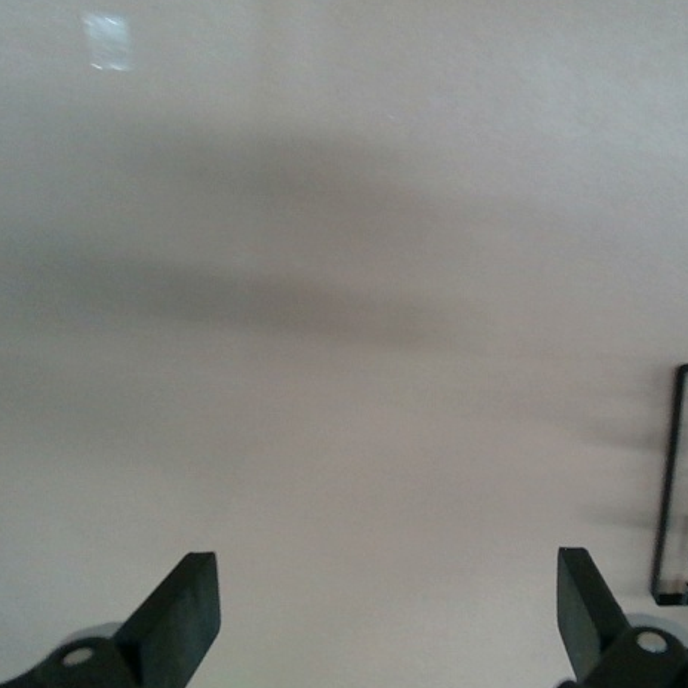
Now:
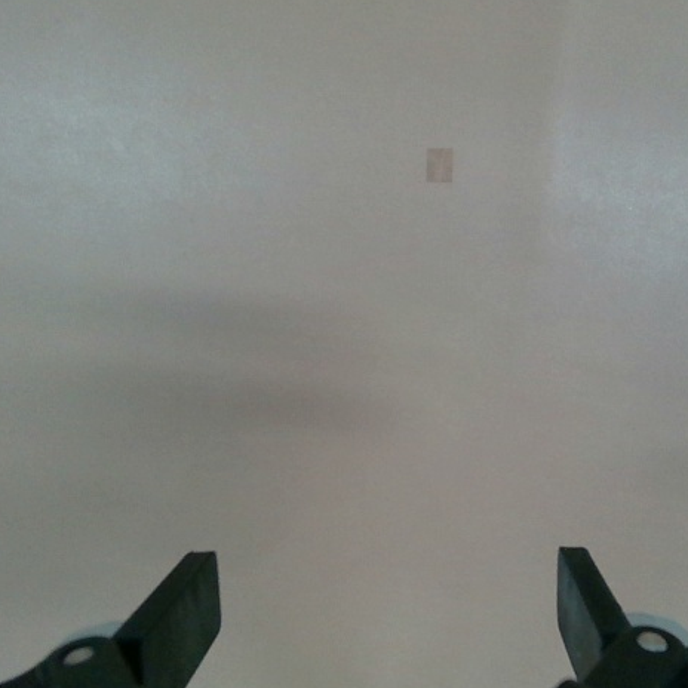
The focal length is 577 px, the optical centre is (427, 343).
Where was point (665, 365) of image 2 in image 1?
[448, 333]
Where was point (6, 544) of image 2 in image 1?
out of view
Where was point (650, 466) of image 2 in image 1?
[433, 451]
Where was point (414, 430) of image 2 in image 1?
[138, 406]
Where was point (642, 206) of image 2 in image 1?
[412, 119]
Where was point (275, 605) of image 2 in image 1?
[7, 594]
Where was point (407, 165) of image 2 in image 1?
[70, 47]
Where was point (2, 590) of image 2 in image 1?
out of view
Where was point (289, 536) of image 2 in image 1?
[8, 522]
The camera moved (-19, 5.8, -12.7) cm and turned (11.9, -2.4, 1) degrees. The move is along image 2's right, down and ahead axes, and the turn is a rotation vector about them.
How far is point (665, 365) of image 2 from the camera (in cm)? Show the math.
In image 1: (448, 333)
Lens distortion: small
Corrected for the turn = (448, 333) rotated by (-11.9, 2.4, -1) degrees = (474, 454)
Disparity in x = 474 - 665 = -191 px
Pixels from centre = 474 - 427 = 47 px
Depth = (focal length × move right - pixels from centre × move ahead) / disparity = (577 × (-19) - 47 × (-12.7)) / (-191) = (-10963 - (-596.9)) / (-191) = -10366.1 / (-191) = 54.3 cm
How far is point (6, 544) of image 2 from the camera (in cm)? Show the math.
In image 1: out of view, so can't triangulate
Depth ≈ 58.7 cm
